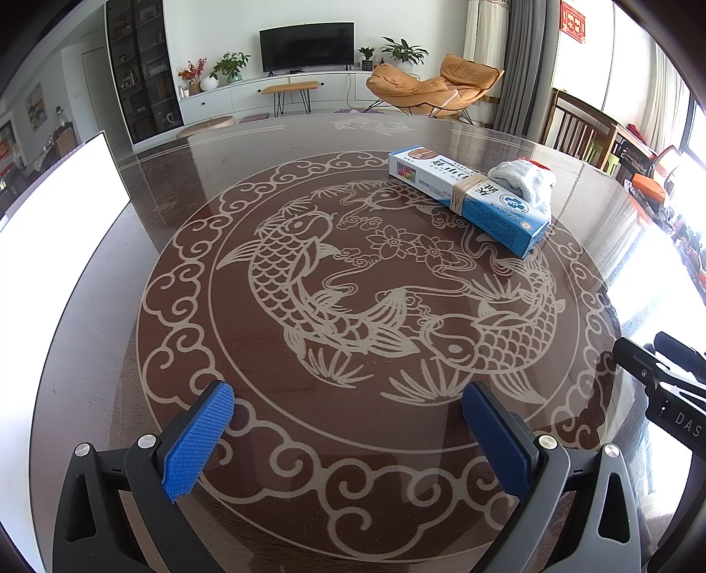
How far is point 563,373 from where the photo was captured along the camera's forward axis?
0.378ft

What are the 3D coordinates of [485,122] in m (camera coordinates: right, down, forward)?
(1.378, -1.804, 1.958)

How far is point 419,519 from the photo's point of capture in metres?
0.082

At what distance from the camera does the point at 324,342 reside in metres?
0.131

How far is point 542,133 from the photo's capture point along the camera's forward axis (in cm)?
153.4

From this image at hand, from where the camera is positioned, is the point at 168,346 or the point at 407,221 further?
the point at 407,221

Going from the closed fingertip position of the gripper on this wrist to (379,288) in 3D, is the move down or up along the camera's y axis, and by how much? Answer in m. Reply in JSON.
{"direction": "up", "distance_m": 0.045}

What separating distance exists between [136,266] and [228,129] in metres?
0.332

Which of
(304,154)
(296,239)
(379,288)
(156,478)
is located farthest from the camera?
(304,154)

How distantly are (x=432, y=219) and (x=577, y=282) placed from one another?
132 millimetres

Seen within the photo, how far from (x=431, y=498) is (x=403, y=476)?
16mm

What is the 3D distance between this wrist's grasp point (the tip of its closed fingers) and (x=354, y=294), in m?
0.045

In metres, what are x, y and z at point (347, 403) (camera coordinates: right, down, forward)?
(0.001, 0.043, 0.113)

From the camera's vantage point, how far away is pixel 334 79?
1869 mm

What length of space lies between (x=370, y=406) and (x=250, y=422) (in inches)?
2.12

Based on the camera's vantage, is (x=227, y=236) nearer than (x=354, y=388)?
No

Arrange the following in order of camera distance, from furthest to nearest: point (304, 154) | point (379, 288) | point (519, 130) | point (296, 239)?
point (519, 130)
point (304, 154)
point (296, 239)
point (379, 288)

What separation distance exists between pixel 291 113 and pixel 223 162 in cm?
248.7

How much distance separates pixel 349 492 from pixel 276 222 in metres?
0.175

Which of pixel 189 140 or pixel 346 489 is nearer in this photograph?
pixel 346 489

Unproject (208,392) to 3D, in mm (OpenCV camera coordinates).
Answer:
(-54, 35, 95)

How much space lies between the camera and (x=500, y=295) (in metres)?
0.148

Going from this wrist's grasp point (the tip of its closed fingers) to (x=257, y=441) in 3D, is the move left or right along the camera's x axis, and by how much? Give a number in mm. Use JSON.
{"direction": "left", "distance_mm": 37}

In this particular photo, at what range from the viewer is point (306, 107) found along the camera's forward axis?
207.3 centimetres

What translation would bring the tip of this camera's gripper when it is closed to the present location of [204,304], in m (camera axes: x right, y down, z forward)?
(-0.082, -0.035, 0.014)

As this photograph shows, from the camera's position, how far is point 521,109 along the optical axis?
60.58 inches

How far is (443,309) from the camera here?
14.2cm
